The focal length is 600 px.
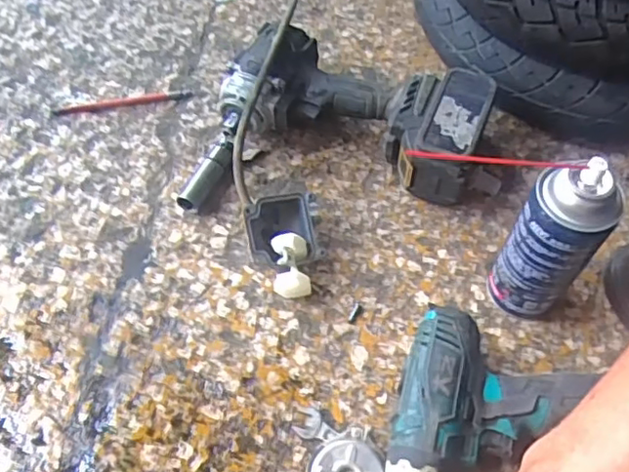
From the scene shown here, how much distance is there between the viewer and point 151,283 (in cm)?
52.8

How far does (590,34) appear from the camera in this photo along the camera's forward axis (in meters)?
0.494

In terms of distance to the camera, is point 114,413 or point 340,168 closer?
point 114,413

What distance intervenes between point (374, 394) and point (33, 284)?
0.307 m

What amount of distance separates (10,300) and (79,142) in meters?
0.174

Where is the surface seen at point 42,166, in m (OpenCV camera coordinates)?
(-0.265, -0.068, 0.590)

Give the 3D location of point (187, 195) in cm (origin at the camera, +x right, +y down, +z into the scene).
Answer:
(-11.6, -3.7, 54.9)

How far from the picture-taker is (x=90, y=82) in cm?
64.4

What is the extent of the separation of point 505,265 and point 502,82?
0.192 metres

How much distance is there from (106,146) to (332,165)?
8.87 inches

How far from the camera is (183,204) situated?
55.8cm

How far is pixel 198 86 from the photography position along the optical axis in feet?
2.106

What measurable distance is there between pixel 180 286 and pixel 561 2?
397mm

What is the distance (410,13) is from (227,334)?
0.427m

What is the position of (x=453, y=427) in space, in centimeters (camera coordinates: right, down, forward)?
(9.6, 13.3, 41.9)

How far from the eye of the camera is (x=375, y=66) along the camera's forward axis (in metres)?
0.652

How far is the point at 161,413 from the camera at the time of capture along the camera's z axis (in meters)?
0.472

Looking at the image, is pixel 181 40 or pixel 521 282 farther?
pixel 181 40

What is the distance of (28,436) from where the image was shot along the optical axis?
0.463m

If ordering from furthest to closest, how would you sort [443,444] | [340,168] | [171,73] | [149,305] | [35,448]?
[171,73], [340,168], [149,305], [35,448], [443,444]

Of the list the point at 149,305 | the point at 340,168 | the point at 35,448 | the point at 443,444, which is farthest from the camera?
the point at 340,168

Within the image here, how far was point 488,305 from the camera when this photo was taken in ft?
1.690
